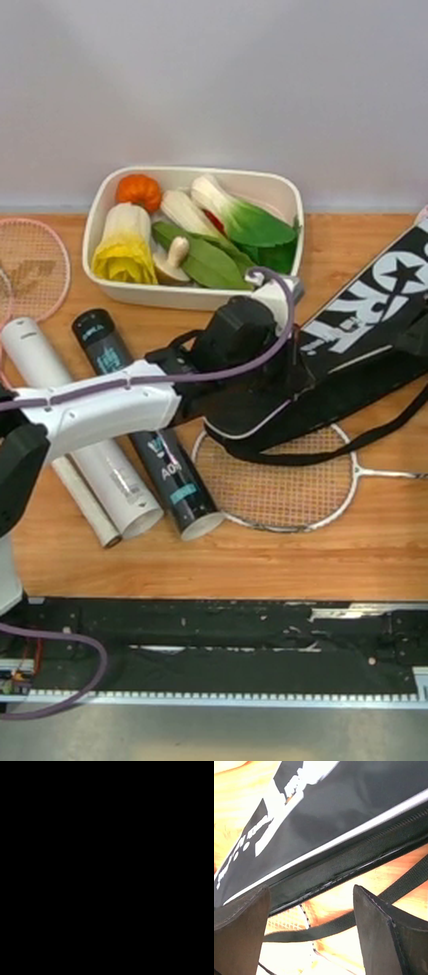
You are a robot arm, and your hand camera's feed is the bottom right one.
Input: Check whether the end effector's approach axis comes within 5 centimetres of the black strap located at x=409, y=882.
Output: no
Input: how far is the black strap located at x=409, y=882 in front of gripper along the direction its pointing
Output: approx. 1.3 inches
